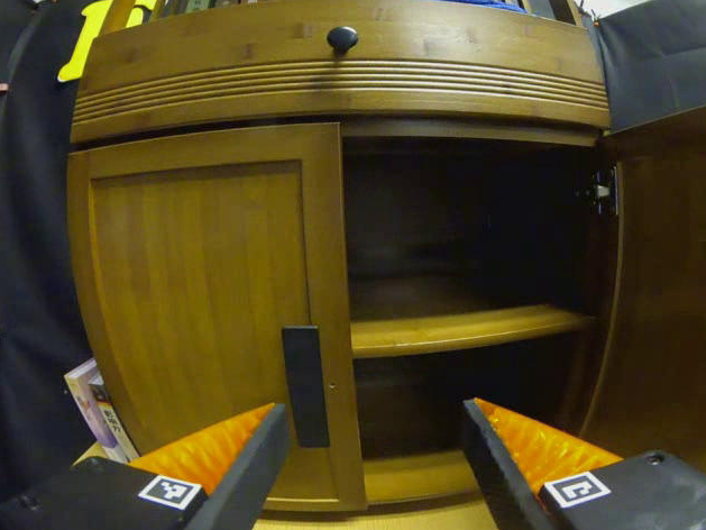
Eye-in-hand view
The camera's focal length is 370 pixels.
the depth at the point at (547, 195)? Use centimetres. Just the number.
=> 42.1
How much distance separates the camera from the point at (173, 331)? Use centimetres. Just the number.
=> 32.4
How much distance separates the camera from the point at (592, 282)? Use centimetres. Just the number.
=> 33.1
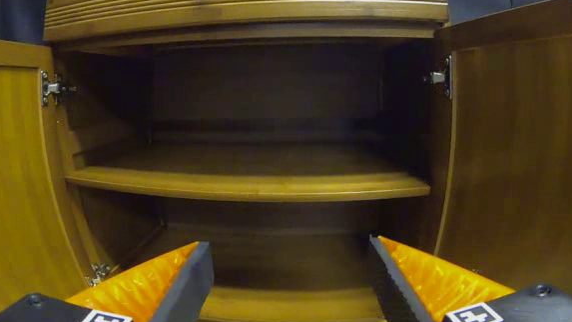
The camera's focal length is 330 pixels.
the depth at the point at (493, 208)? Use centimetres. Just the number.
=> 25.4
How much distance separates the camera from the point at (539, 107)? Use centimetres. Just the number.
=> 18.5
How much distance separates the camera from the point at (284, 111)? Use centimetres. Just the number.
=> 68.9
